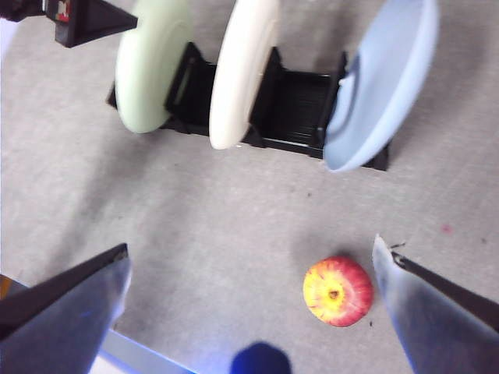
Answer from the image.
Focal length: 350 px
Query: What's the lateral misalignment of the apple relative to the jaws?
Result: Right by 0.083 metres
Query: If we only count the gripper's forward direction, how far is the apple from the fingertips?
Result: 0.181 metres
